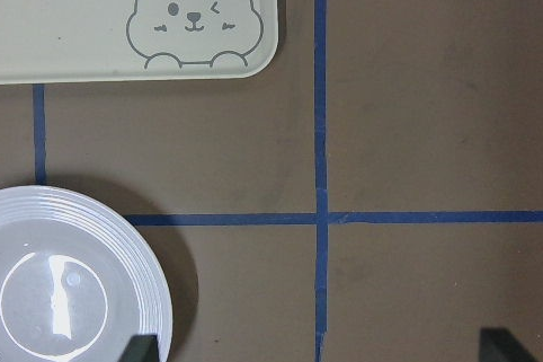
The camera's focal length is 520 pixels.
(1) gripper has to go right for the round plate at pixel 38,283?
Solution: no
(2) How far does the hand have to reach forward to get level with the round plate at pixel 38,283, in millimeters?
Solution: 289 mm from the fingertips.
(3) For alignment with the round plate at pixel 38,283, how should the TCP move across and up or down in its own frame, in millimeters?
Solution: You'd move 221 mm to the left and 89 mm down.
